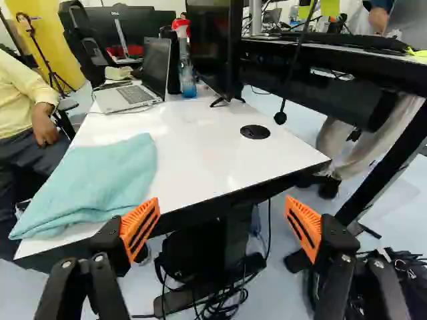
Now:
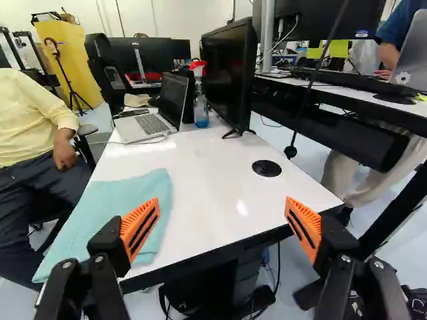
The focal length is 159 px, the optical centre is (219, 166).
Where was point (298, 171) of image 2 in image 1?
[287, 133]
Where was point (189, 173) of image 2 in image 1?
[175, 138]
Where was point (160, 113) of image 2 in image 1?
[144, 84]
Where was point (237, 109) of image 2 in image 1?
[224, 72]
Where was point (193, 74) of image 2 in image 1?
[176, 35]
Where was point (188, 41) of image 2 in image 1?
[173, 12]
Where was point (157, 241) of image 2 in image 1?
[139, 196]
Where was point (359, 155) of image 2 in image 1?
[347, 115]
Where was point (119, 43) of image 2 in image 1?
[97, 12]
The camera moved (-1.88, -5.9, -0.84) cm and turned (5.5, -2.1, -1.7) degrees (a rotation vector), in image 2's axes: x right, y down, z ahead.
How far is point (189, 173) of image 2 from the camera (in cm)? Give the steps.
In image 1: (175, 138)
Lens distortion: small
Corrected for the turn = (175, 138) rotated by (-5.5, 2.1, 1.7) degrees = (182, 153)
Shift in y = 153 - 173 = -20 px
Pixels from centre = 153 - 166 = -13 px
Depth = (focal length * move down - pixels from centre * move ahead) / shift = (159 * (-5.9) - (-13) * (-0.84)) / (-20) = (-938.1 - 10.92) / (-20) = -949.02 / (-20) = 47.5 cm
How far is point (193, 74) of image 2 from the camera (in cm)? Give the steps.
In image 1: (176, 35)
Lens distortion: small
Corrected for the turn = (176, 35) rotated by (-5.5, 2.1, 1.7) degrees = (188, 59)
Shift in y = 59 - 74 = -15 px
Pixels from centre = 59 - 166 = -107 px
Depth = (focal length * move down - pixels from centre * move ahead) / shift = (159 * (-5.9) - (-107) * (-0.84)) / (-15) = (-938.1 - 89.88) / (-15) = -1027.98 / (-15) = 68.5 cm
